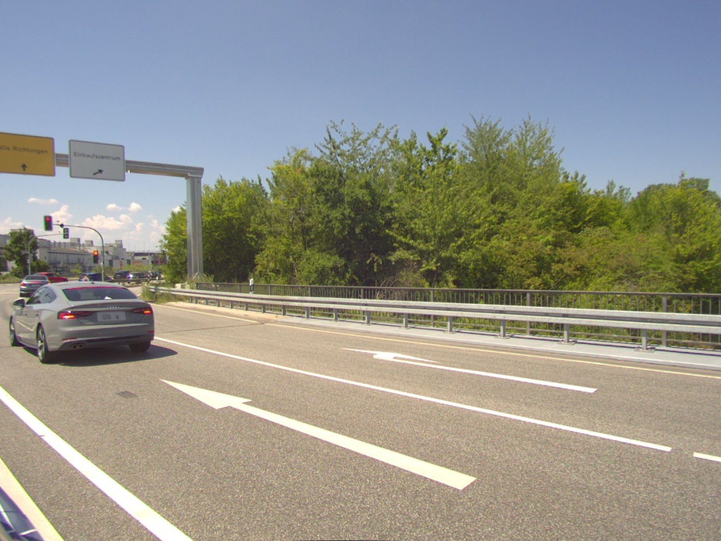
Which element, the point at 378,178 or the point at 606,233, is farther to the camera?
the point at 606,233

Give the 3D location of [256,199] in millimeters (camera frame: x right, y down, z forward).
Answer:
(-7349, -4826, 31369)

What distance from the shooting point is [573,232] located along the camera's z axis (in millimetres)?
30600

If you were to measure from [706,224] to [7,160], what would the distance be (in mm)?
42197

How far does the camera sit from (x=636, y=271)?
89.5 ft

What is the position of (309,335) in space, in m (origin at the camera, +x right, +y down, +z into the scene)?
(-1.25, 1.55, 10.98)

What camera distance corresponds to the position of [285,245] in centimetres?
2642

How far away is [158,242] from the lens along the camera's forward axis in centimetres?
3200

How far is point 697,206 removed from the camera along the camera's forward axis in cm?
3001

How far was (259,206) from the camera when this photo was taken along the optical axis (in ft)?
104

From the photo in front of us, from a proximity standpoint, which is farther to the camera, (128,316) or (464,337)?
(464,337)

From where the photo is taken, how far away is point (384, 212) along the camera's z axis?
2209 cm

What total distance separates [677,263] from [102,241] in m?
45.8

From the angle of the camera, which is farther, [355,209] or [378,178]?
[378,178]

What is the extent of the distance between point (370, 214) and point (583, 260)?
10.5m

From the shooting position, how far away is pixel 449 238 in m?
22.3

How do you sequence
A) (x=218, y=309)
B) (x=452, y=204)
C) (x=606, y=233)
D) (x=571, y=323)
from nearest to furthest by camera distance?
(x=571, y=323) → (x=218, y=309) → (x=452, y=204) → (x=606, y=233)

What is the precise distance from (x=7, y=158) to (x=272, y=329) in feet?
65.2

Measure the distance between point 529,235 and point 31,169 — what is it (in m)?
25.7

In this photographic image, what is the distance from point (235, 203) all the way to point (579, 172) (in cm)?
2544

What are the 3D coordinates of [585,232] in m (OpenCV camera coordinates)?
(15.59, -2.56, 31.73)

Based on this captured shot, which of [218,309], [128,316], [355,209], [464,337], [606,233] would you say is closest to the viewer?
[128,316]

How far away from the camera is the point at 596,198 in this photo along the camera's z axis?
32.8m
